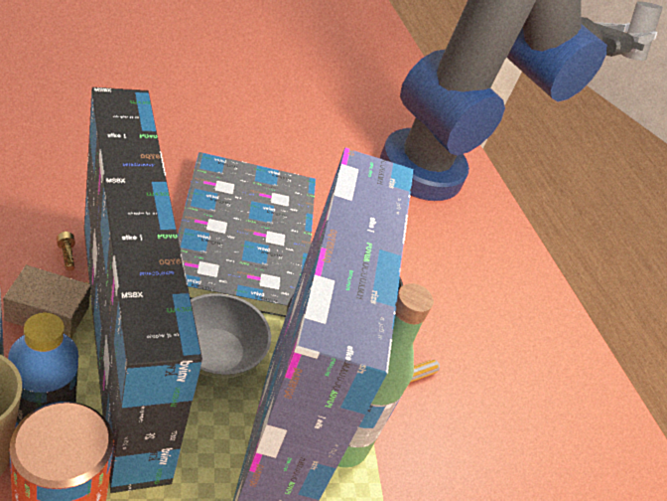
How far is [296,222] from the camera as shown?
966 millimetres

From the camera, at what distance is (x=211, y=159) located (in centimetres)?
100.5

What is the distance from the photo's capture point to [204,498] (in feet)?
2.343

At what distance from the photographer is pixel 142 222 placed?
0.656 meters

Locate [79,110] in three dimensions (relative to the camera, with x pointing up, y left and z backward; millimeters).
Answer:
(184, 333, -1036)

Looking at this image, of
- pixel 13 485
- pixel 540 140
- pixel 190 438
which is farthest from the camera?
pixel 540 140

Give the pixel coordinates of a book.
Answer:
(246, 232)

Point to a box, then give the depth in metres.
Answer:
[47, 298], 0.775 metres

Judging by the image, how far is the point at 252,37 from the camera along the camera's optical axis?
1.271 meters

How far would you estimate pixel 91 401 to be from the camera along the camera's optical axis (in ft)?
2.470

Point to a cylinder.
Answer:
(643, 25)

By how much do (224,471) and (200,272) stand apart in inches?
9.09

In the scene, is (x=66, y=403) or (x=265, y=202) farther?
(x=265, y=202)

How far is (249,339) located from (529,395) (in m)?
0.335

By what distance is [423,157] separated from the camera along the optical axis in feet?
3.538

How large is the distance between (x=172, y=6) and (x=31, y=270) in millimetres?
634

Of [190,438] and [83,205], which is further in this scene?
[83,205]

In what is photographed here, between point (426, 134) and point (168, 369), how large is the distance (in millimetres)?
595

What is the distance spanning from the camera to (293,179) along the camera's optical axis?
102.0 cm

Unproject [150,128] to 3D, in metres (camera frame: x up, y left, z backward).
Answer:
(0.115, 0.172, -0.740)
